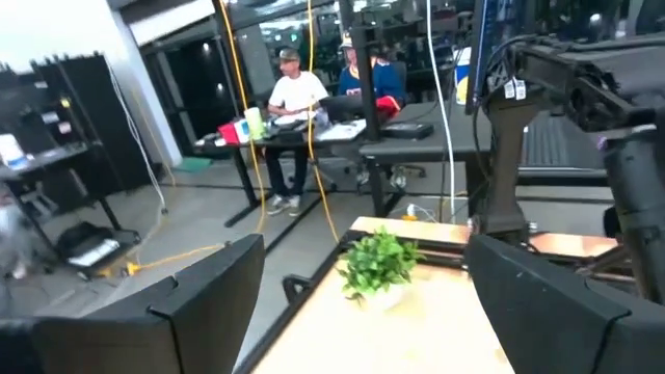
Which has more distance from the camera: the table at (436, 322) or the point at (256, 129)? the point at (256, 129)
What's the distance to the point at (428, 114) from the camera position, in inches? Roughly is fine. approx. 52in
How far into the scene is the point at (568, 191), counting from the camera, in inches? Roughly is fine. approx. 100in
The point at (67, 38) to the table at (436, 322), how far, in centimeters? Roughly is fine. approx. 515cm
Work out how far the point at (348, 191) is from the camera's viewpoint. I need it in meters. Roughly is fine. approx. 3.33m
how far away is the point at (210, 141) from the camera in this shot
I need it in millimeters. approx. 2774mm
